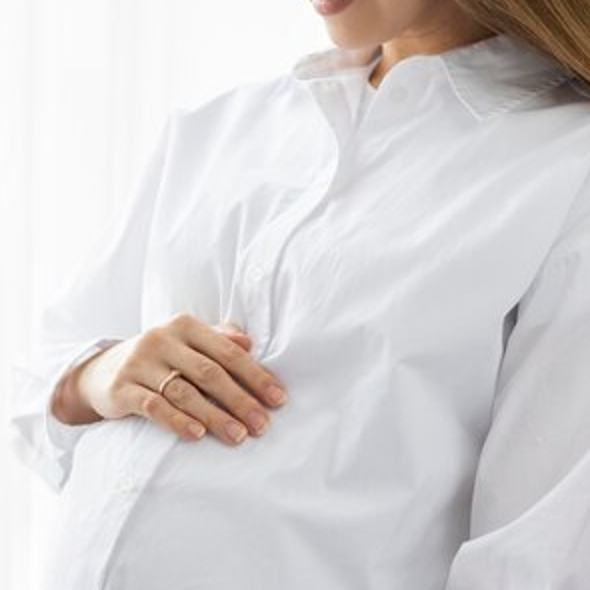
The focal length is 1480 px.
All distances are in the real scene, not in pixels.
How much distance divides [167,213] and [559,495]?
499 mm

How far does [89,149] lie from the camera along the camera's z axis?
5.60ft

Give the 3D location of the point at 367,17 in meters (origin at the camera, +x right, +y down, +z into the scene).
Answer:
(0.06, -0.23, 1.19)

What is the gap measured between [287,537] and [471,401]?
17cm

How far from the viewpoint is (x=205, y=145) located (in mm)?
1385

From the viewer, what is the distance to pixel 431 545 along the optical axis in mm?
1113

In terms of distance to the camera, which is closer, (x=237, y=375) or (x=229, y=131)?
(x=237, y=375)

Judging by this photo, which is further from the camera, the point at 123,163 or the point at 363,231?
the point at 123,163

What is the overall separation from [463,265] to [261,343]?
18 centimetres

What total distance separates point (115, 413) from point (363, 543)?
24 cm

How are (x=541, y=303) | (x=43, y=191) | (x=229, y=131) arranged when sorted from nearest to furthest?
(x=541, y=303)
(x=229, y=131)
(x=43, y=191)

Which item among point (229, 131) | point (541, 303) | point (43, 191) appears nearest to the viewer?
point (541, 303)

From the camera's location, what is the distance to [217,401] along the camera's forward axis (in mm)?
1116

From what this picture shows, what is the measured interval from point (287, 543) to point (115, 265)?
43 cm

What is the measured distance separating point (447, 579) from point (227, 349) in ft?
0.79

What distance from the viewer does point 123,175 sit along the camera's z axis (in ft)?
5.77

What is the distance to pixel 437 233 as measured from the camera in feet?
3.60

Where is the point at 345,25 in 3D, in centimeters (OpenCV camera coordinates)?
(4, -22, 120)

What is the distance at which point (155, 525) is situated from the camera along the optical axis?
43.5 inches

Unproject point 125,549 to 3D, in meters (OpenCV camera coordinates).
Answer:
(-0.13, 0.19, 1.11)

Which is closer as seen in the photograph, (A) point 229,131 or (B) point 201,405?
(B) point 201,405

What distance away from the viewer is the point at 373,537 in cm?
108

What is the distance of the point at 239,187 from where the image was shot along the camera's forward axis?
1.28 m
